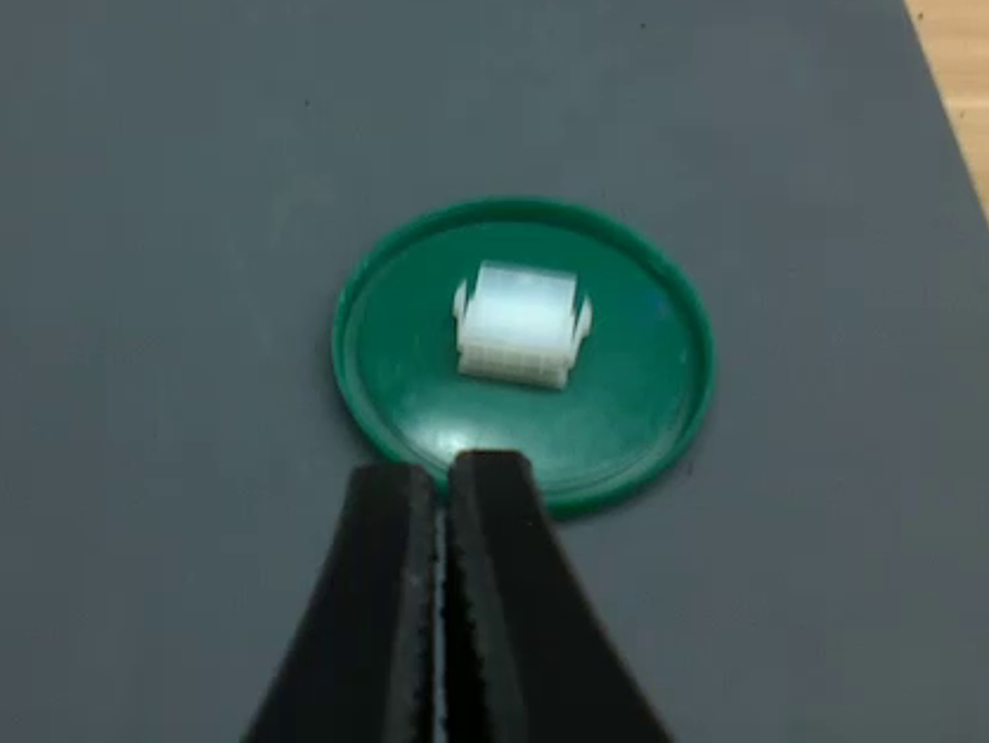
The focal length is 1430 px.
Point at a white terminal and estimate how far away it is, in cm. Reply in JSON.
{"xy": [519, 325], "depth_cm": 32.2}
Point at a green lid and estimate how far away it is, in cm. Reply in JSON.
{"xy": [642, 389], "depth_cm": 32.4}
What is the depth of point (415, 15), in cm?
42.8
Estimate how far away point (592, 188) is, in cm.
37.4
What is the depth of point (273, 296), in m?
0.355
